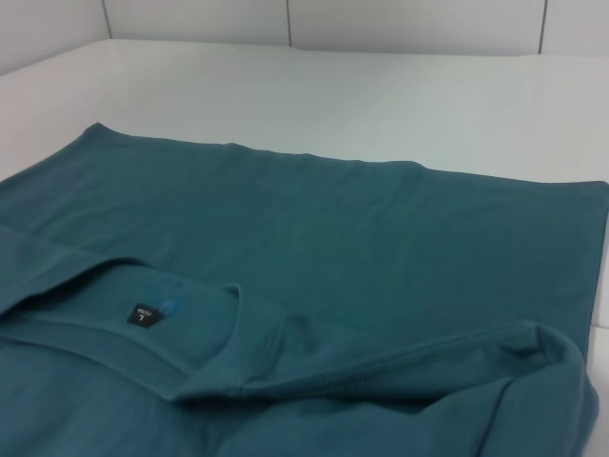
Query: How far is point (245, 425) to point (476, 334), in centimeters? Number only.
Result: 12.2
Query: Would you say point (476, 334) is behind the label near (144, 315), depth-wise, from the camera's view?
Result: No
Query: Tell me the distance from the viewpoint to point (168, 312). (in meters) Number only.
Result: 0.342
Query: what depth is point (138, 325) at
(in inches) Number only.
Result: 13.2
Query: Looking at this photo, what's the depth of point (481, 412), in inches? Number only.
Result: 9.5
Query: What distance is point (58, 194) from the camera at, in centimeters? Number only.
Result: 53.2
